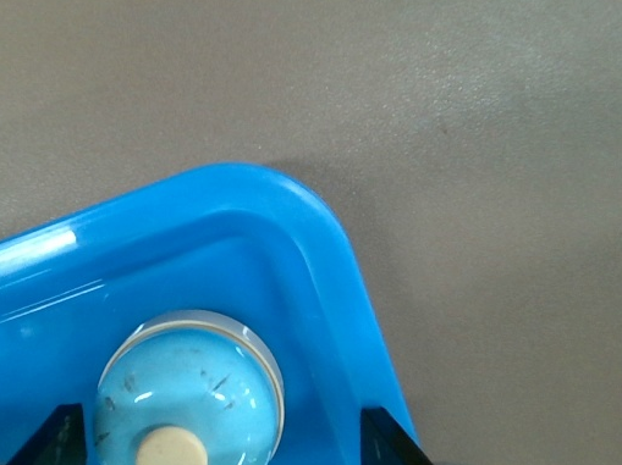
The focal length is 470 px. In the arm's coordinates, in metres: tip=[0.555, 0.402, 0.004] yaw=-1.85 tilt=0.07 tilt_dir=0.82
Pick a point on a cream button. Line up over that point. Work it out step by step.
Cream button: pixel (171, 459)
Going straight down, the gripper lands at: (223, 410)
Error right in the picture ~ -0.011 m
Error up in the picture ~ 0.002 m
Picture right, in the arm's axes = (cos(yaw), sin(yaw)) = (cos(-1.85), sin(-1.85)) = (-0.276, -0.961)
Picture up, in the arm's axes = (-sin(yaw), cos(yaw)) = (0.961, -0.276)
Move = error right * picture right + error up * picture up = -0.011 * (-0.276, -0.961) + 0.002 * (0.961, -0.276) = (0.005, 0.010) m
Target = tip + move = (0.555, 0.402) + (0.005, 0.010) = (0.560, 0.412) m
Distance to move = sqrt(0.005**2 + 0.010**2) = 0.011 m
Lined up already (within 0.02 m)? 0.011 < 0.02, so yes
